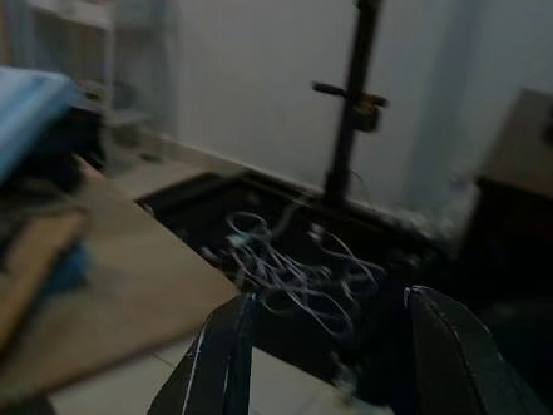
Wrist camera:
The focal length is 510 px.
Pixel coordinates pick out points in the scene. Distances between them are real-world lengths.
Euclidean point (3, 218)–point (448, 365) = 346mm.
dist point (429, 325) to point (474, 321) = 9mm.
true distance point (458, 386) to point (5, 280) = 303mm.
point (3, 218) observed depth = 354mm.
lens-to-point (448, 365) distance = 83mm.
